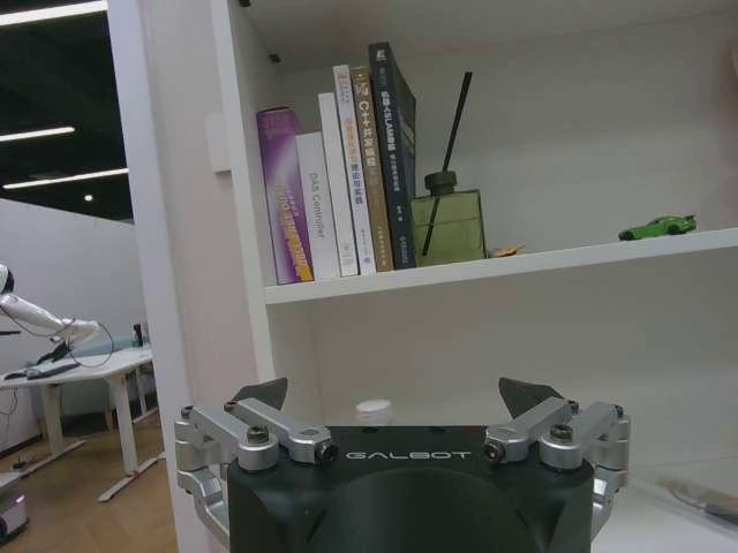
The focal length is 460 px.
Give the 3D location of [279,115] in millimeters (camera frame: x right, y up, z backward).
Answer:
(-105, 194, -522)

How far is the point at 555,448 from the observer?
131 millimetres

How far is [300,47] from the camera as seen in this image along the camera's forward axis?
629 mm

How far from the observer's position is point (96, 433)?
3.92 m

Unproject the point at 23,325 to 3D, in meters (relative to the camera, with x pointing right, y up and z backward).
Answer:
(-1.901, -0.230, -2.467)

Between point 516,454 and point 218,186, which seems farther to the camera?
point 218,186

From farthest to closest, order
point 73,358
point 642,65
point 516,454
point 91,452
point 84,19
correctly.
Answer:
point 84,19 → point 91,452 → point 73,358 → point 642,65 → point 516,454

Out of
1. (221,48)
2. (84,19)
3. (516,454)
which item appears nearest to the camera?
(516,454)

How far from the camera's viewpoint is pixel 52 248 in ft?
14.05

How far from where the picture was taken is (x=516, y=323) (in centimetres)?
69.5

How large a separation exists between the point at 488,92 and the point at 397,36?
16.3 cm

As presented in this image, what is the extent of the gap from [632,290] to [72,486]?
3422 mm

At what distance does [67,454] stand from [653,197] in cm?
422.1

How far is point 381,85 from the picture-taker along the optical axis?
1.670 ft

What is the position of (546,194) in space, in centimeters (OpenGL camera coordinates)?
(26.7, 13.6, -68.8)

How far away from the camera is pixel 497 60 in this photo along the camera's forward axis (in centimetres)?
68.5

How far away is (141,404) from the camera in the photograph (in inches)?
168.37

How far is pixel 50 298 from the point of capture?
13.481ft

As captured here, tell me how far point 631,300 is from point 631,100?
302mm

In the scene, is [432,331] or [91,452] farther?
[91,452]

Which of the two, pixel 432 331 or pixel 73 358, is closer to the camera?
pixel 432 331

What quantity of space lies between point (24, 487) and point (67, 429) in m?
1.27

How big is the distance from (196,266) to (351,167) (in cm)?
34.9
